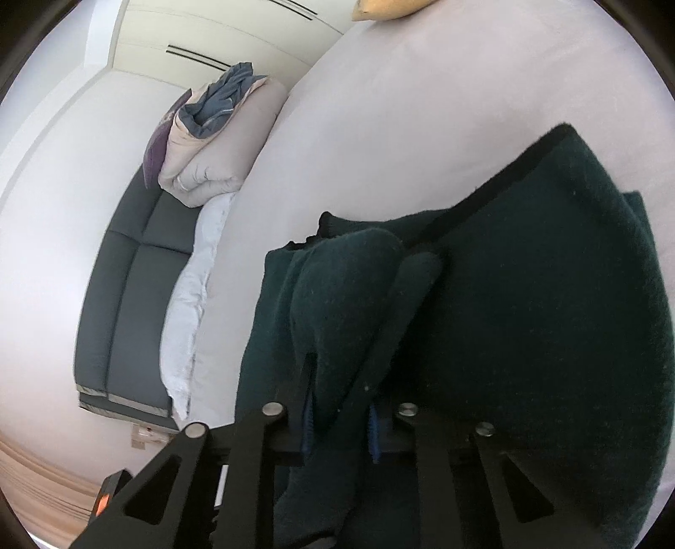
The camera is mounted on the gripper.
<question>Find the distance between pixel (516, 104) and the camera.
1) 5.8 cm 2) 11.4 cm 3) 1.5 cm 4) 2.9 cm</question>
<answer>2) 11.4 cm</answer>
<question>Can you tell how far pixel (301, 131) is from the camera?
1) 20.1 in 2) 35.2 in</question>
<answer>1) 20.1 in</answer>
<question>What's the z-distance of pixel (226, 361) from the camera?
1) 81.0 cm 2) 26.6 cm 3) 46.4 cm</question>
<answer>3) 46.4 cm</answer>
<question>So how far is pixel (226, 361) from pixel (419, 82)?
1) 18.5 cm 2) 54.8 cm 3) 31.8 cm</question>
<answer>2) 54.8 cm</answer>
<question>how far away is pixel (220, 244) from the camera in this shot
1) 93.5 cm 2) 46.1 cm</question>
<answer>1) 93.5 cm</answer>
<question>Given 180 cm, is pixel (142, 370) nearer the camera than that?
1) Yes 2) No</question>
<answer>1) Yes</answer>
